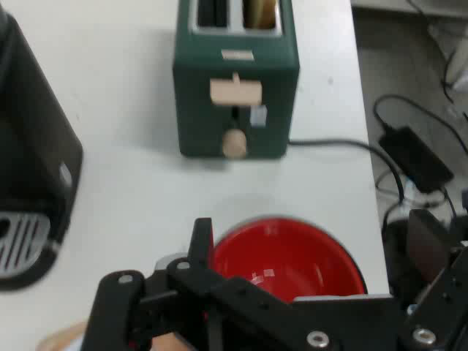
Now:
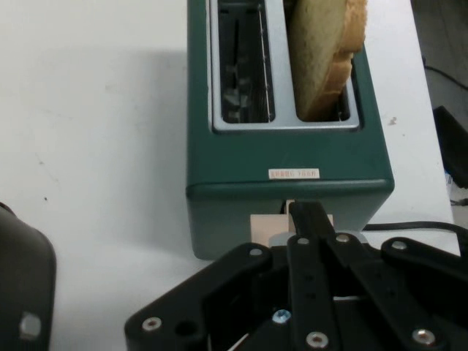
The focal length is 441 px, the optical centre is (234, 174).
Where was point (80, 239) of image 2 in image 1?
[100, 141]
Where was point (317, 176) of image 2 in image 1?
[252, 59]
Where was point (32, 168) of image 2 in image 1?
[69, 97]
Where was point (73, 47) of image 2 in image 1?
[103, 25]
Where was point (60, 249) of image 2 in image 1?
[85, 146]
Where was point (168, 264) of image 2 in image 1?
[161, 159]
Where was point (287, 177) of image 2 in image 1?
[234, 59]
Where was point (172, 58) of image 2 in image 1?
[174, 35]
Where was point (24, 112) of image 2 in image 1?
[65, 63]
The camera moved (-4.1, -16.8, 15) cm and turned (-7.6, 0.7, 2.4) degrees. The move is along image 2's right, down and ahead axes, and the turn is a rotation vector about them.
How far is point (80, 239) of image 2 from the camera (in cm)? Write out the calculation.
Match in image 1: (100, 141)
Lens distortion: small
Without the rotation = (100, 141) rotated by (7.6, -0.7, -2.4) degrees = (89, 87)
Shift in y = 87 - 239 = -152 px
Pixels from centre = 87 - 174 = -87 px
Depth = (focal length × move down - pixels from centre × move ahead) / shift = (441 × (-16.8) - (-87) × 15) / (-152) = (-7408.8 - (-1305)) / (-152) = -6103.8 / (-152) = 40.2 cm
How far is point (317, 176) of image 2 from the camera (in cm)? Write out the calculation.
Match in image 1: (252, 59)
Lens distortion: small
Without the rotation = (252, 59) rotated by (7.6, -0.7, -2.4) degrees = (241, -7)
Shift in y = -7 - 176 = -183 px
Pixels from centre = -7 - 174 = -181 px
Depth = (focal length × move down - pixels from centre × move ahead) / shift = (441 × (-16.8) - (-181) × 15) / (-183) = (-7408.8 - (-2715)) / (-183) = -4693.8 / (-183) = 25.6 cm
